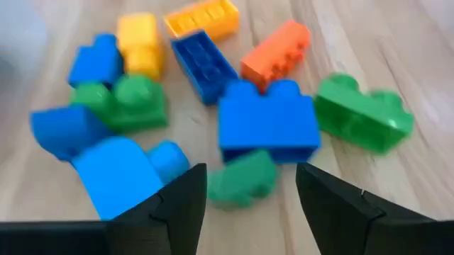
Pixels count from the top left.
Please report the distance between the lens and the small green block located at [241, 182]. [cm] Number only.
14.2
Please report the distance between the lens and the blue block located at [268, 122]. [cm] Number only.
15.8
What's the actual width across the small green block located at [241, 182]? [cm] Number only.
2.9
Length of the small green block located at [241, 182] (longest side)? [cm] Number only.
4.6
